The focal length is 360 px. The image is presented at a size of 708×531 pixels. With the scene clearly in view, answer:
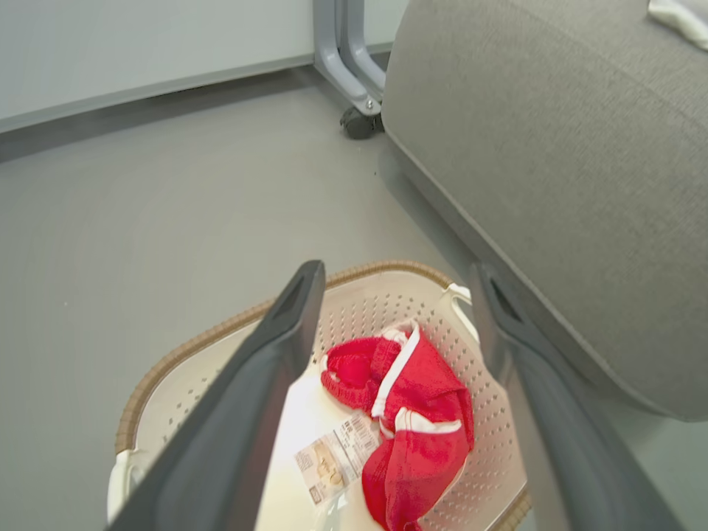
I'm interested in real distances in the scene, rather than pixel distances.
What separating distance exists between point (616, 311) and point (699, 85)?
19.3 cm

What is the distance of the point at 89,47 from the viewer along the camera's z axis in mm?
526

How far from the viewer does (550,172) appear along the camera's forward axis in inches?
12.36

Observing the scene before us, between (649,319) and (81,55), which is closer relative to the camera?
(649,319)

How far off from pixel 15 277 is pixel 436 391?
1.796ft

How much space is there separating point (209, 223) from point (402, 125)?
31.6 cm

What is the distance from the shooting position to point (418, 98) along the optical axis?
437mm

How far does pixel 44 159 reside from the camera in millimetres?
605

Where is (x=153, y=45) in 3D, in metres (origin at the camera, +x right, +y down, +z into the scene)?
(-0.312, -0.343, 0.564)

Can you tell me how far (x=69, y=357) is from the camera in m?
0.437

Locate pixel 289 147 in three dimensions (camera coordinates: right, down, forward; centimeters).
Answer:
(-11.6, -21.5, 66.1)

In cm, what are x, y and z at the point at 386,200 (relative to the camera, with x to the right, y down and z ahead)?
(5.5, -11.1, 60.6)

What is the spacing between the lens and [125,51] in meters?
0.552

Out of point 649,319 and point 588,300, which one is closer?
point 649,319

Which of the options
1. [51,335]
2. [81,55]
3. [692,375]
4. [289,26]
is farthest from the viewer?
[289,26]

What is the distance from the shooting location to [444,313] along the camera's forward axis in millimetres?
361

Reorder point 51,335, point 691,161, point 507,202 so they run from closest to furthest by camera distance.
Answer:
point 691,161, point 507,202, point 51,335

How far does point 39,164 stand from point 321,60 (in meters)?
0.509

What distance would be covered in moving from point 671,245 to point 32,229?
2.456 ft

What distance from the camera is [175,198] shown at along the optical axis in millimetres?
577

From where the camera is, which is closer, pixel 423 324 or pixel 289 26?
pixel 423 324

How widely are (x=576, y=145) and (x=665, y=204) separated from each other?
0.274ft

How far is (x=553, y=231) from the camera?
0.333 m
